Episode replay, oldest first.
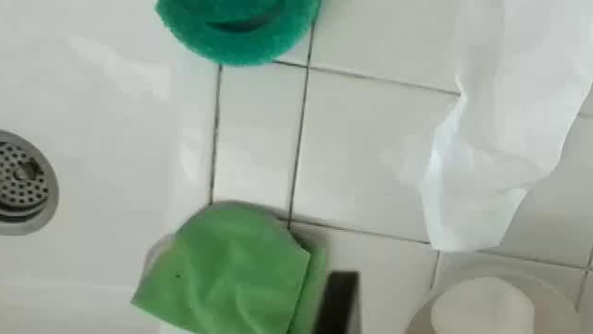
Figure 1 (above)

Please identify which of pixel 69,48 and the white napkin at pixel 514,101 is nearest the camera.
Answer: white napkin at pixel 514,101
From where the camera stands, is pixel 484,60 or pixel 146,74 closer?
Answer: pixel 484,60
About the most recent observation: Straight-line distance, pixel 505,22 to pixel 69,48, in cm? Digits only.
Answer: 40.0
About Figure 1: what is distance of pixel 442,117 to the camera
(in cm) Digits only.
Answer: 46.3
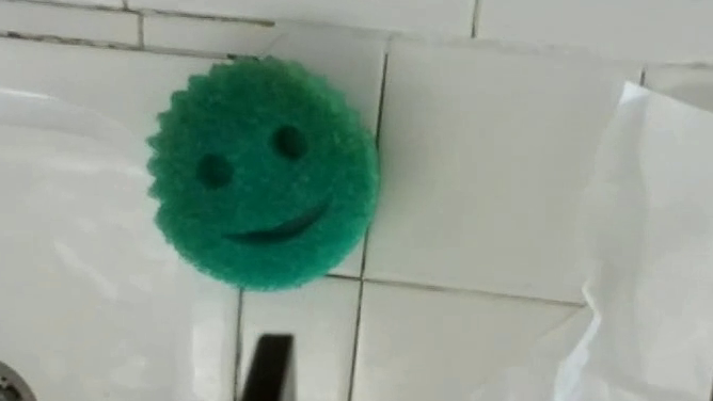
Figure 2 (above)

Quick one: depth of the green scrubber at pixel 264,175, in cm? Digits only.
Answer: 32.4
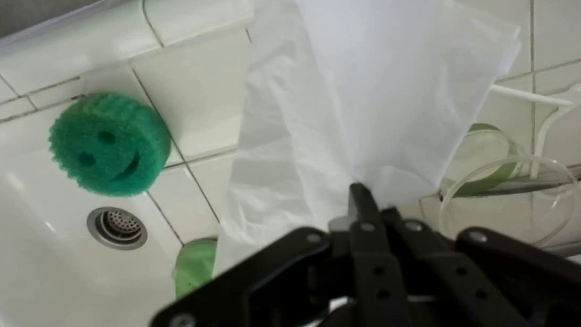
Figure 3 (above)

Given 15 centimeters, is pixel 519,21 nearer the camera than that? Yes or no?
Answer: No.
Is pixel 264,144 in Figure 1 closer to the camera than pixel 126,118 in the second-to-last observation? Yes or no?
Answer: No.
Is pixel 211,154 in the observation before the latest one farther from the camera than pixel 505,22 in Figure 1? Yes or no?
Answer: No.
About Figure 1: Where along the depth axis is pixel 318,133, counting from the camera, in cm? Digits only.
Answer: 48.1
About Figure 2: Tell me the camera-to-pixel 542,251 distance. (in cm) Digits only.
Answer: 35.8
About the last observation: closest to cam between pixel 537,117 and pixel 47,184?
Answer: pixel 537,117
